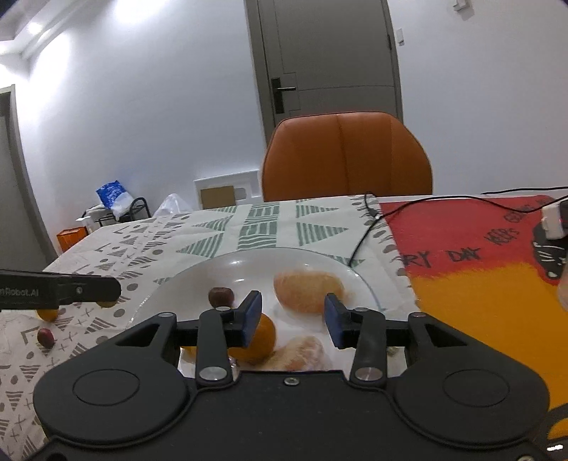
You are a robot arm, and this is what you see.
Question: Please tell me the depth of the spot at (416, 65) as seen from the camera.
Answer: Seen from the camera, the spot at (416, 65) lies at a depth of 106.5 centimetres.

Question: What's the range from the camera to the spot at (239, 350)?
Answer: Seen from the camera, the spot at (239, 350) lies at a depth of 17.2 centimetres.

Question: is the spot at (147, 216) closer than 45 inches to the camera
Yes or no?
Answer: no

